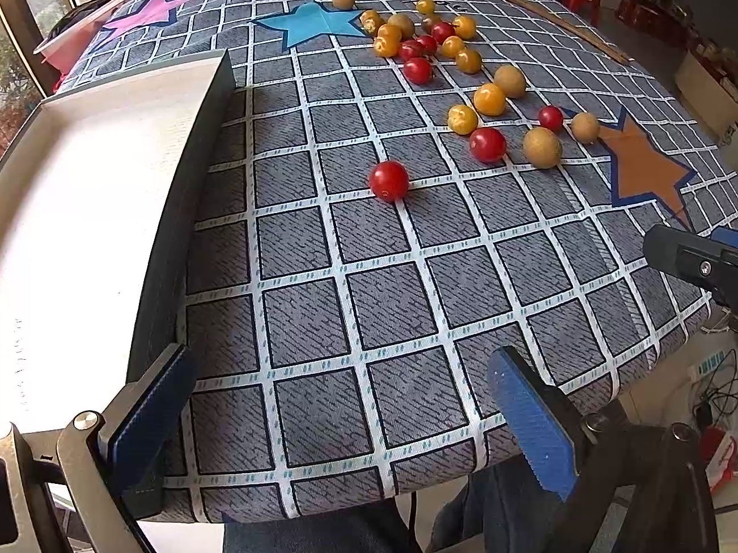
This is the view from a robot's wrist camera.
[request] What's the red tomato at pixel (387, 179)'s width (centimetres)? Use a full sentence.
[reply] The red tomato at pixel (387, 179) is approximately 2.1 centimetres in width.
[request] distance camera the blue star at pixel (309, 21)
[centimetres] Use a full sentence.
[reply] The blue star at pixel (309, 21) lies at roughly 31.9 centimetres from the camera.
